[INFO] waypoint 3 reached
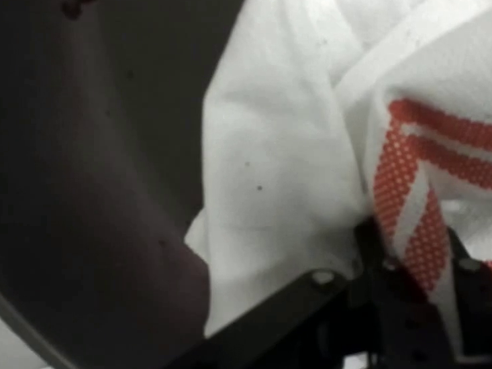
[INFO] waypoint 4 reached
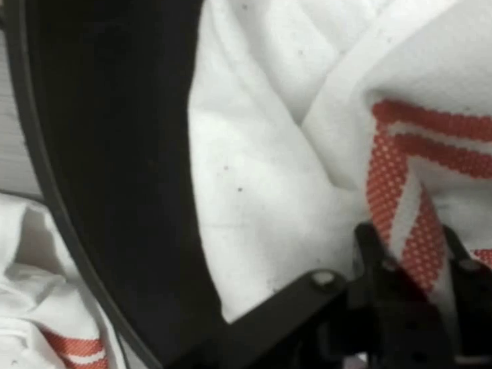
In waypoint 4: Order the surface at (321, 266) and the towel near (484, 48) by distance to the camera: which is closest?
the towel near (484, 48)
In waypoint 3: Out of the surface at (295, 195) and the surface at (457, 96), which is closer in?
the surface at (457, 96)
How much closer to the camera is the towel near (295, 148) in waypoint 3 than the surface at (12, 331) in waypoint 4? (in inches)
4.6 in
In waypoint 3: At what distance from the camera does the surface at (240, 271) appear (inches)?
about 6.4 in
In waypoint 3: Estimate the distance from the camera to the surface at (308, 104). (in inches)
about 6.0 in
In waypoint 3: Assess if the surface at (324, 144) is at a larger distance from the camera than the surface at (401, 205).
yes
